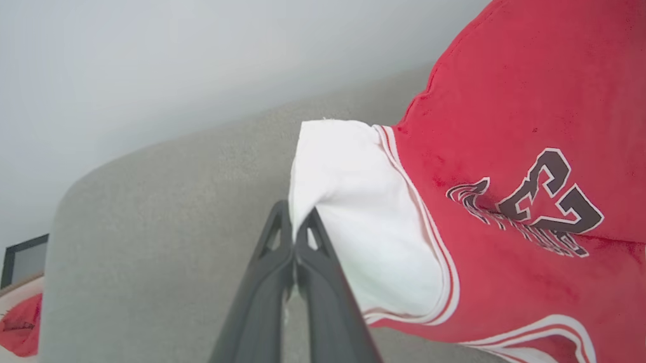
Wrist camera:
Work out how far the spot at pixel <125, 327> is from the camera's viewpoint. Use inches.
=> about 11.3 in
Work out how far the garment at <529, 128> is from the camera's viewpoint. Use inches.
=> about 11.6 in
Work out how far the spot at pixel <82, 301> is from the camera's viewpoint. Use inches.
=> about 11.9 in
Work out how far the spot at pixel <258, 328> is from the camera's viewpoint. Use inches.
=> about 2.4 in
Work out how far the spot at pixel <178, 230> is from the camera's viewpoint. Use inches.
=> about 12.9 in
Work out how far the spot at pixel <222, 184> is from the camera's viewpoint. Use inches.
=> about 13.9 in
